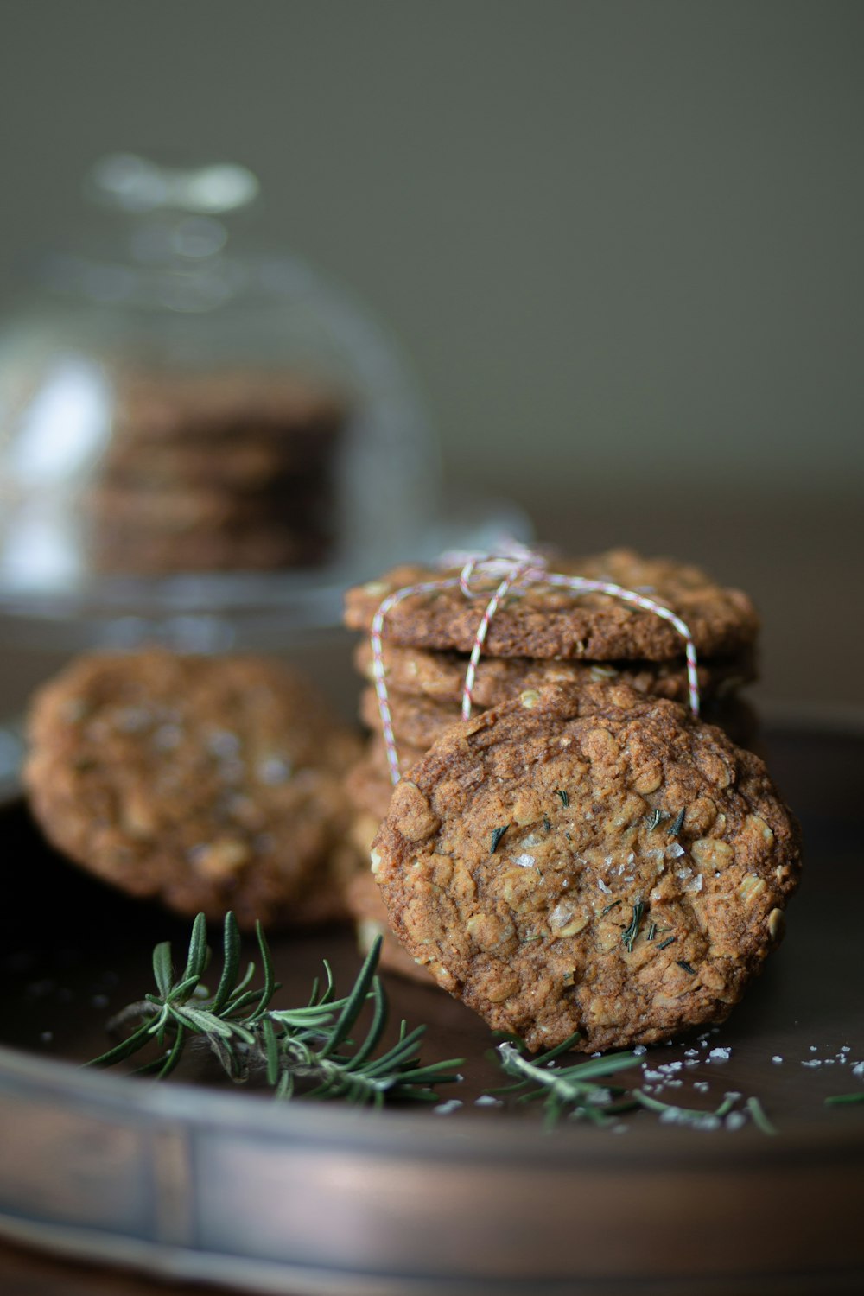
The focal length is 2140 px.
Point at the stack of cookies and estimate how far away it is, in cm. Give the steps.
Position in the image: (532, 663)
Opposite edges: (365, 721), (746, 596)
Apparent size = sqrt((746 - 365)^2 + (721 - 596)^2) = 401 px
Physical size: about 7.7 cm
Distance from the camera = focal length * physical size / apparent size = 2140 * 7.7 / 401 = 41.1 cm
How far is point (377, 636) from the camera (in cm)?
41.4
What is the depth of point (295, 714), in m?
0.509
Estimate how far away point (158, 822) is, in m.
0.476
